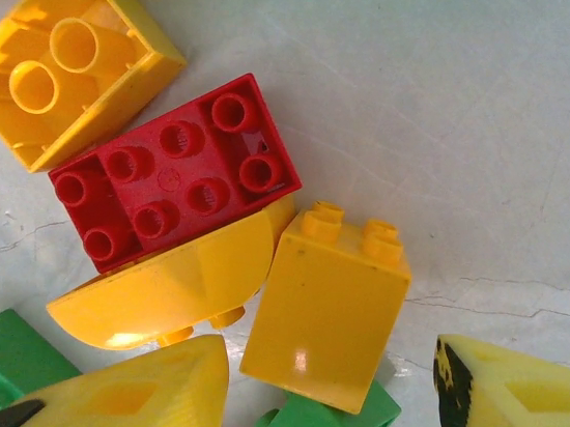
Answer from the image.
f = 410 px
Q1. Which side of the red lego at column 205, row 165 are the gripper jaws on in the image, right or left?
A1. right

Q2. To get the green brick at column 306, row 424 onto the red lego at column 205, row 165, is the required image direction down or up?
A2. up

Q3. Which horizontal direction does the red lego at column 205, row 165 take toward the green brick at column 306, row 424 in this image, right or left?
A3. right

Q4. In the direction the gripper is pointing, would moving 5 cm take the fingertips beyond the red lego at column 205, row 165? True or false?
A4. True.

